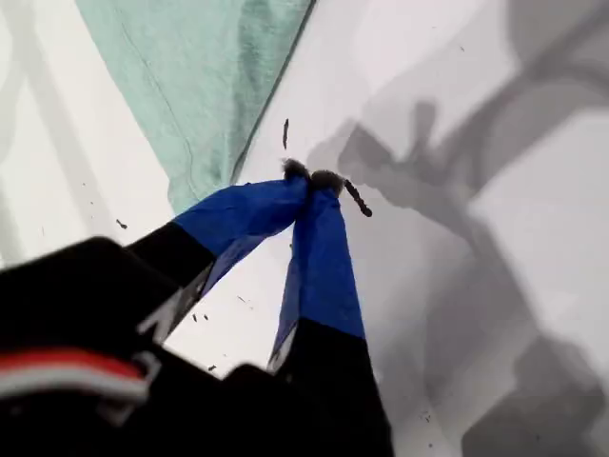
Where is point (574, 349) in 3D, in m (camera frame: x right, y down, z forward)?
(0.082, 0.037, 0.142)

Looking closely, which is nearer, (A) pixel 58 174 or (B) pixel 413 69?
(B) pixel 413 69

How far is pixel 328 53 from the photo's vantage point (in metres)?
0.165

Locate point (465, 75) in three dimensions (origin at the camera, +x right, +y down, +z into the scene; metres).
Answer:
(0.048, -0.045, 0.138)

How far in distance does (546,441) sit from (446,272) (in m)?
0.063

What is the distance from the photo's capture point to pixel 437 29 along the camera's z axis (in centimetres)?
14.0

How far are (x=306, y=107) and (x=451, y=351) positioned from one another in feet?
0.343

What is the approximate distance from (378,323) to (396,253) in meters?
0.032

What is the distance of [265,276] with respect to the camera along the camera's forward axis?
0.215m

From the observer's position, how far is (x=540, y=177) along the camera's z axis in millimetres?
134

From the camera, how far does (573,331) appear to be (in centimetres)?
14.1

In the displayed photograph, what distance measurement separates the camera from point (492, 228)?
0.481ft

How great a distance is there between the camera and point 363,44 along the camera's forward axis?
0.155m

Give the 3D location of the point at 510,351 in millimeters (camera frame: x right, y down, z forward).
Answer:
(69, 40, 155)

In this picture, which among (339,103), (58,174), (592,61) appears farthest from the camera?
(58,174)

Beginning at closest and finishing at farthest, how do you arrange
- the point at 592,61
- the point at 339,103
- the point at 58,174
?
the point at 592,61, the point at 339,103, the point at 58,174

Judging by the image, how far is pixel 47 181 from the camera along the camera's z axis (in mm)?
346

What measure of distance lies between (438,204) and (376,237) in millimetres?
28

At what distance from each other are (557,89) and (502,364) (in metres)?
0.089

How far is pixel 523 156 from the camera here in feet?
0.442

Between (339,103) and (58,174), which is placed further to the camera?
(58,174)

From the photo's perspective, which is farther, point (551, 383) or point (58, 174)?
point (58, 174)
